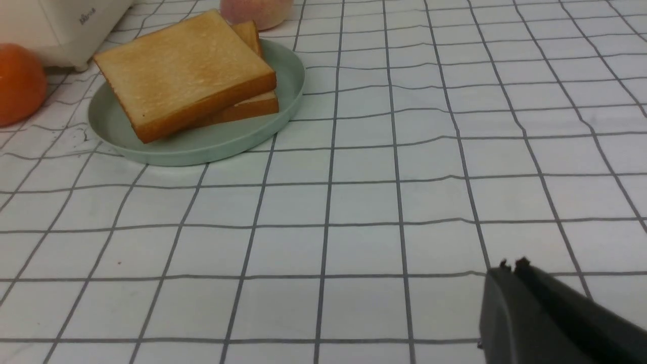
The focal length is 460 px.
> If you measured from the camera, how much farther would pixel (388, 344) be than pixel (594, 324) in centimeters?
roughly 15.0 cm
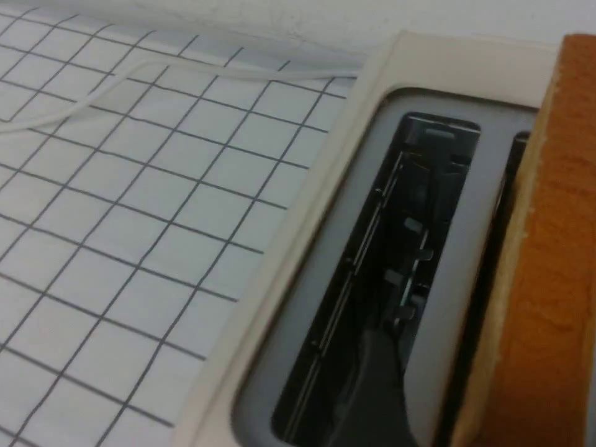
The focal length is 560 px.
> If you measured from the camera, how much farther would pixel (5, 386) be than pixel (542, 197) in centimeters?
roughly 23.8 cm
